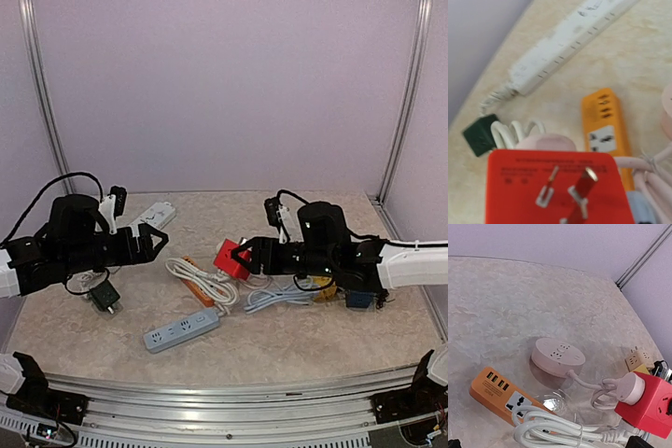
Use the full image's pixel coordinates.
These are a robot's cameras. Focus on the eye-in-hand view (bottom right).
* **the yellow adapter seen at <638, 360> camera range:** 47.8 centimeters
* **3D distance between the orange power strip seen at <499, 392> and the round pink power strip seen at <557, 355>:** 13.7 centimeters
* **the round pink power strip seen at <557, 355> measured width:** 10.2 centimeters
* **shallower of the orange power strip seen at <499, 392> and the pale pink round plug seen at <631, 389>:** the pale pink round plug
